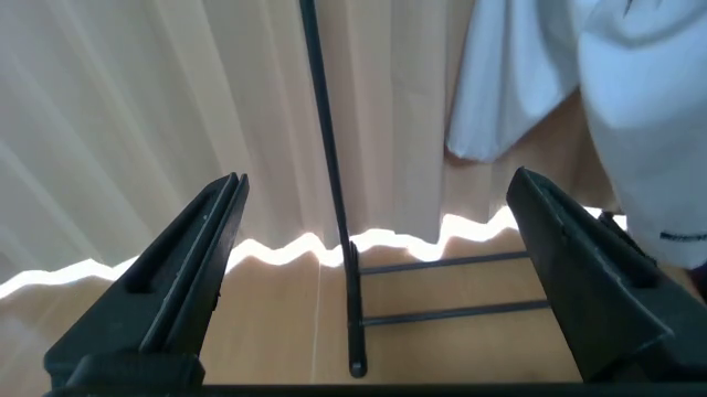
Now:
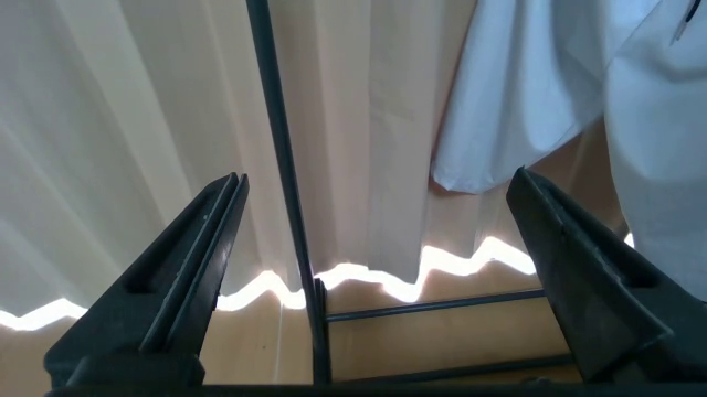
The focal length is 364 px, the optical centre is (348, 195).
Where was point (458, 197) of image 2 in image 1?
[471, 167]
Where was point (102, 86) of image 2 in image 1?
[188, 75]
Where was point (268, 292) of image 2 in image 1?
[309, 252]
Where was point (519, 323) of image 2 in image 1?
[529, 277]
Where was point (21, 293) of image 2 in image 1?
[114, 250]
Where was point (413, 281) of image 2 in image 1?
[435, 242]
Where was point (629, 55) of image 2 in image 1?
[592, 28]
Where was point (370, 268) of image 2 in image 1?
[397, 232]
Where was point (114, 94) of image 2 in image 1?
[197, 80]
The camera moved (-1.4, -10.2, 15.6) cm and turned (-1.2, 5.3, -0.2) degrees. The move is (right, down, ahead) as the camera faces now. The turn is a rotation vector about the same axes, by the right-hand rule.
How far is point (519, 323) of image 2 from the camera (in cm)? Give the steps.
Match in image 1: (529, 277)
Lens distortion: small
Without the rotation = (529, 277) rotated by (1.2, -5.3, 0.2) degrees = (488, 266)
Shift in y = 266 − 323 = -57 px
Pixels from centre = 266 − 195 = 71 px
Depth = (focal length × move down − pixels from centre × move ahead) / shift = (364 × (-10.2) − 71 × 15.6) / (-57) = (-3712.8 − 1107.6) / (-57) = -4820.4 / (-57) = 84.6 cm
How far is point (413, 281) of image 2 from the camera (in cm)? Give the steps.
Match in image 1: (435, 242)
Lens distortion: small
Without the rotation = (435, 242) rotated by (1.2, -5.3, 0.2) degrees = (400, 234)
Shift in y = 234 − 281 = -47 px
Pixels from centre = 234 − 195 = 39 px
Depth = (focal length × move down − pixels from centre × move ahead) / shift = (364 × (-10.2) − 39 × 15.6) / (-47) = (-3712.8 − 608.4) / (-47) = -4321.2 / (-47) = 91.9 cm
